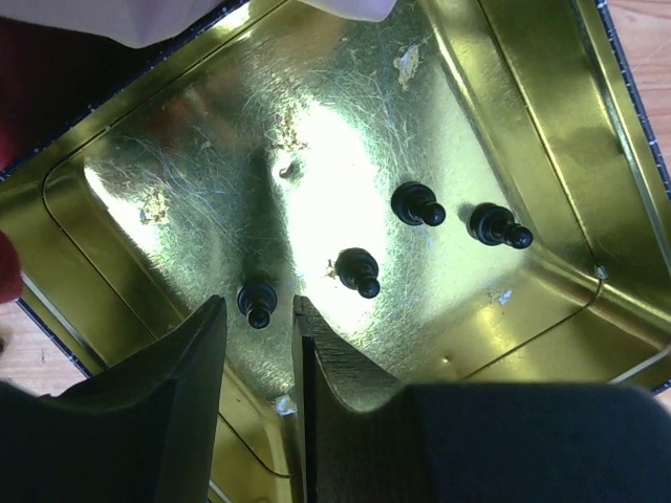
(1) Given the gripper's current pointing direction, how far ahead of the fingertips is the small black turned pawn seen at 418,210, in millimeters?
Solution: 33 millimeters
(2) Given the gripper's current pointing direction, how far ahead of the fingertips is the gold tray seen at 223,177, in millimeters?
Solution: 46 millimeters
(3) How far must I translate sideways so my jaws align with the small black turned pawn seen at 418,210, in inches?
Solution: Right: 2.2 inches
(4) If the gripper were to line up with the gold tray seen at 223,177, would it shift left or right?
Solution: Left
